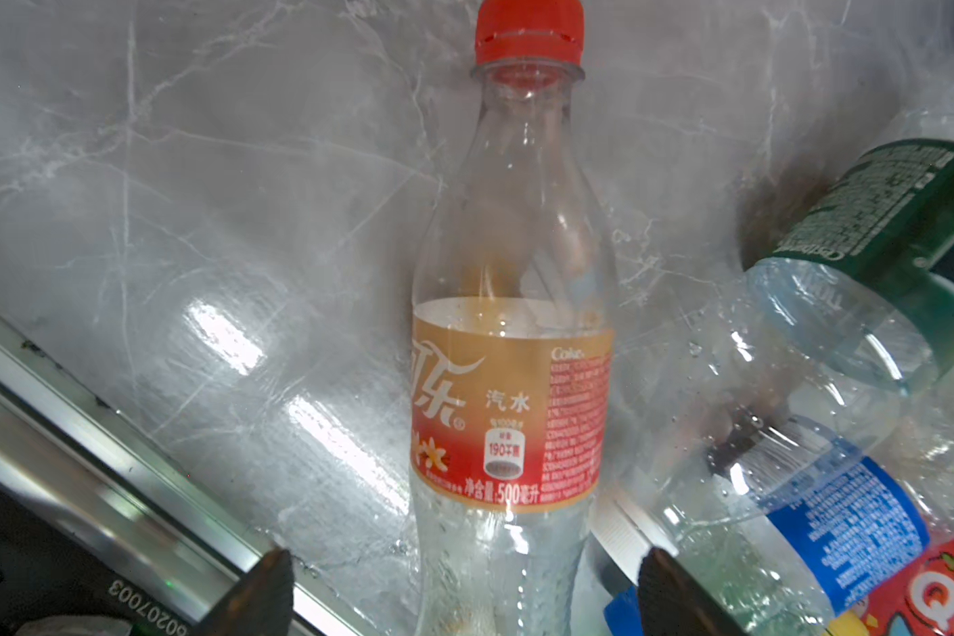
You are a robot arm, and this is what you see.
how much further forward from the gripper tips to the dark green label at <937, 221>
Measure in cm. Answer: 7.3 centimetres.
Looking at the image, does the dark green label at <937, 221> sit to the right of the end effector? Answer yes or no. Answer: Yes.
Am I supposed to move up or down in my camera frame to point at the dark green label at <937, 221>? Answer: Up.
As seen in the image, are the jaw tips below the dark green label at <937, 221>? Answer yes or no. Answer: Yes.
